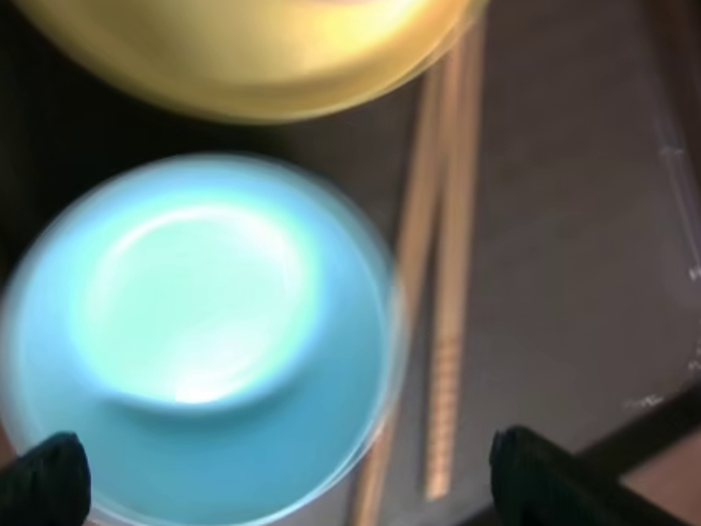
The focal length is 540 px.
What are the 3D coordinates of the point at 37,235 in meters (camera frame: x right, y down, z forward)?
(-0.114, -0.010, 0.183)

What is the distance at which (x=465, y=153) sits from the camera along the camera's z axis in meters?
0.235

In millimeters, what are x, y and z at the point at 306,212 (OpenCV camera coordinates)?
(-16, -18, 189)

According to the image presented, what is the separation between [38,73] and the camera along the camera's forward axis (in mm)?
178

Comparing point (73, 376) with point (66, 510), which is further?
point (73, 376)

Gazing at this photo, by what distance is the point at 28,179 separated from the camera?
180 millimetres

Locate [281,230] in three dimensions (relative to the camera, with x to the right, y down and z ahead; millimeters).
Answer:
(-26, -12, 197)

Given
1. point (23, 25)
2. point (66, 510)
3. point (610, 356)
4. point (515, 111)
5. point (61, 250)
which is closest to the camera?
point (66, 510)

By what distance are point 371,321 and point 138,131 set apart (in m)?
0.109

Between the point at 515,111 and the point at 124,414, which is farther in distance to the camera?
the point at 515,111

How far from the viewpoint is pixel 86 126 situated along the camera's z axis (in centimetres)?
18.5

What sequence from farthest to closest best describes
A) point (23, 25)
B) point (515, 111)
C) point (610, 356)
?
point (610, 356)
point (515, 111)
point (23, 25)

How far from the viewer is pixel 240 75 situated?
0.192 m

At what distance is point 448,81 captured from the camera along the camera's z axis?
228 millimetres

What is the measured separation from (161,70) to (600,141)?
0.193m

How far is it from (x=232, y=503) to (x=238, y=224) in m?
0.097

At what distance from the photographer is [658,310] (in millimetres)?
277

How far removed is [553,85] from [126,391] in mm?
219

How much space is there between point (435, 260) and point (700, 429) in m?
0.174

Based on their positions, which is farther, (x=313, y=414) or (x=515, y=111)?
(x=515, y=111)

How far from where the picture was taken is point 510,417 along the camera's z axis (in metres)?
0.256

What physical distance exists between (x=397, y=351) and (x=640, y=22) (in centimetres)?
18.1

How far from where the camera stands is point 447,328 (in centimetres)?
24.1
